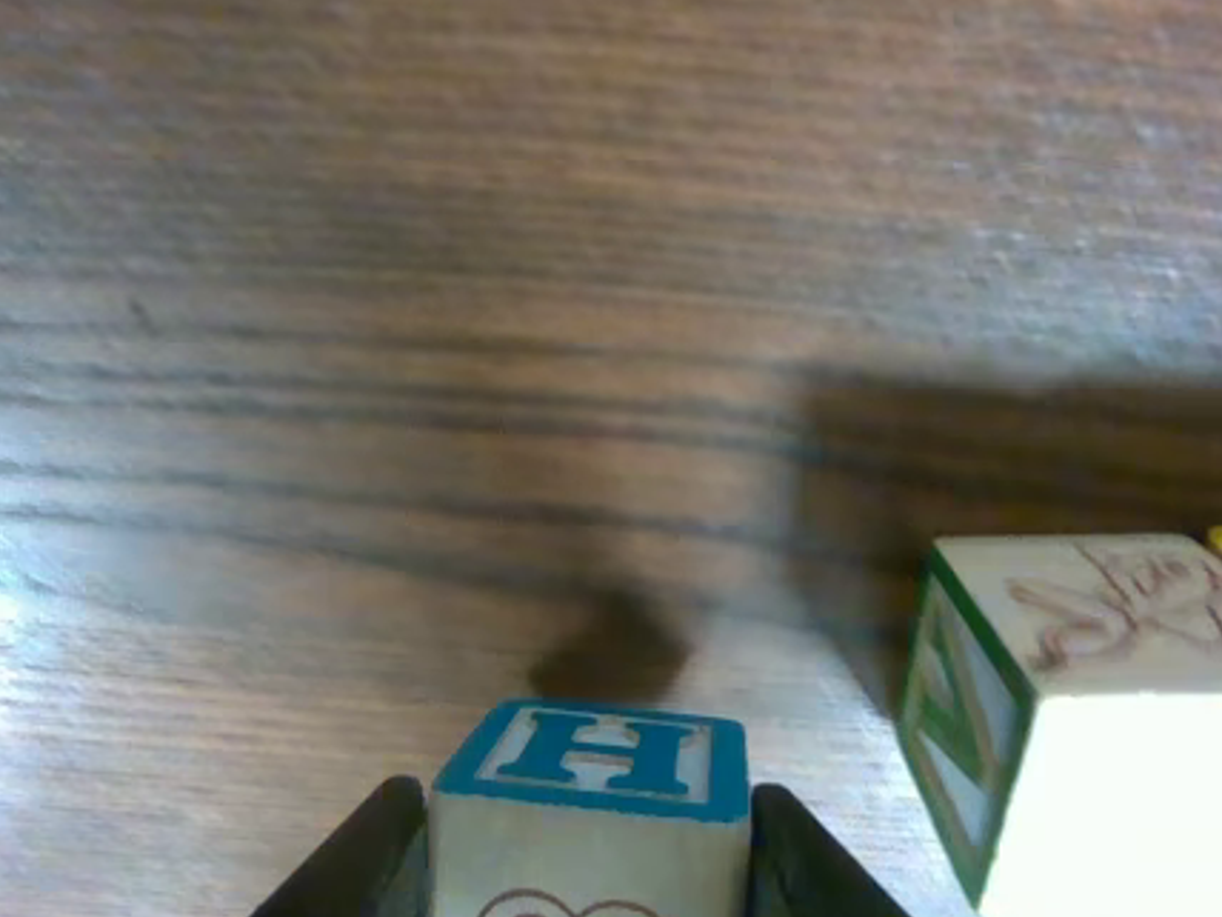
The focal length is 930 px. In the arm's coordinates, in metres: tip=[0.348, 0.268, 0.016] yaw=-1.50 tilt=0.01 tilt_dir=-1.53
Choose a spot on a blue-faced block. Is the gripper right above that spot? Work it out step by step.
Blue-faced block: at (592, 832)
Spot straight below the gripper: (578, 828)
Error right in the image ≈ 0.001 m
Error up in the image ≈ 0.010 m
Image right, in the arm's axes = (cos(yaw), sin(yaw)) = (cos(-1.50), sin(-1.50)) = (0.071, -0.997)
Image up, in the arm's axes = (-sin(yaw), cos(yaw)) = (0.997, 0.071)
Move = error right * image right + error up * image up = 0.001 * (0.071, -0.997) + 0.010 * (0.997, 0.071) = (0.010, 0.000) m
Target = tip + move = (0.348, 0.268) + (0.010, 0.000) = (0.358, 0.268) m
Distance to move = sqrt(0.010^2 + 0.000^2) = 0.010 m
Lined up (within 0.02 m)? 0.010 < 0.02, so yes
